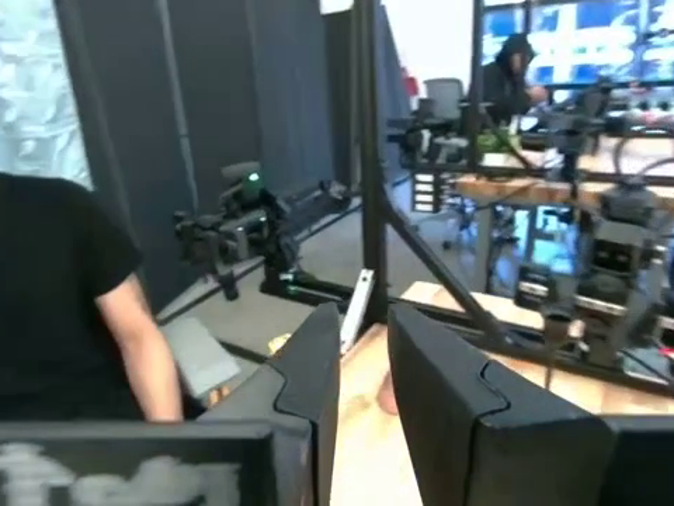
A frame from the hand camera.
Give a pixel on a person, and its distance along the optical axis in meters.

(9, 267), 0.67 meters

